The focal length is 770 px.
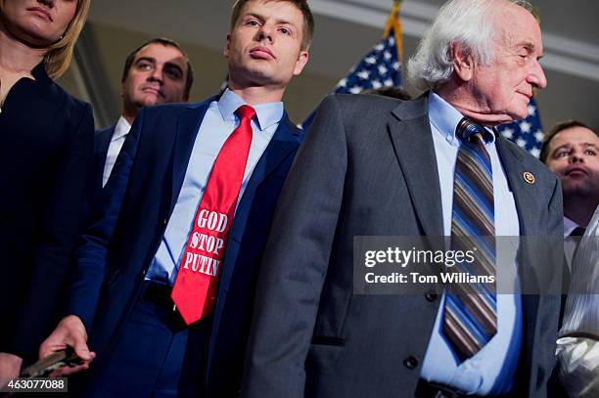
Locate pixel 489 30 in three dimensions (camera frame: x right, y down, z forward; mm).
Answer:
(459, -406, 1852)

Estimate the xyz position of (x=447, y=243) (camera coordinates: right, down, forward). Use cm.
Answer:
(30, 9, 155)

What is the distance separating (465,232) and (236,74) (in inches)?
32.0

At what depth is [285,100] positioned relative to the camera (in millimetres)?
7164

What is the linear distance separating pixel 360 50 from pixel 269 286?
5.10 metres

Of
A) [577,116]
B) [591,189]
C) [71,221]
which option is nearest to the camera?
[71,221]

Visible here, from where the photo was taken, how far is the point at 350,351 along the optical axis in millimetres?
1457

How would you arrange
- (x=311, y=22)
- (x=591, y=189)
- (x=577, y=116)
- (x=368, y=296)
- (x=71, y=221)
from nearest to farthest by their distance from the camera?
(x=368, y=296)
(x=71, y=221)
(x=311, y=22)
(x=591, y=189)
(x=577, y=116)

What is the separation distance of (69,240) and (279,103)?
2.13 ft

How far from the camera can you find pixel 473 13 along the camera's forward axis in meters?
1.89

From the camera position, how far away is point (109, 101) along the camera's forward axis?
752 cm

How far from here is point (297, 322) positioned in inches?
57.1

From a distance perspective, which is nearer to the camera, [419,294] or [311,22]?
[419,294]

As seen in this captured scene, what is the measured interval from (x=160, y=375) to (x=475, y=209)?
75 cm

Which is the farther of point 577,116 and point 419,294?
point 577,116

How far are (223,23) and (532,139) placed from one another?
290 cm

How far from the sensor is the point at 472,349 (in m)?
1.50

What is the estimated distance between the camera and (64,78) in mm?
2826

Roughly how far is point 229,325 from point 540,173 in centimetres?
83

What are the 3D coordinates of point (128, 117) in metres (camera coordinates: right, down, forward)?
(-0.65, -0.31, 2.91)

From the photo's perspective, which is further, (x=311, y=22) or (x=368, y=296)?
(x=311, y=22)

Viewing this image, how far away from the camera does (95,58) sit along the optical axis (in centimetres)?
682

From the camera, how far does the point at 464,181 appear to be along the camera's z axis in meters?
1.65
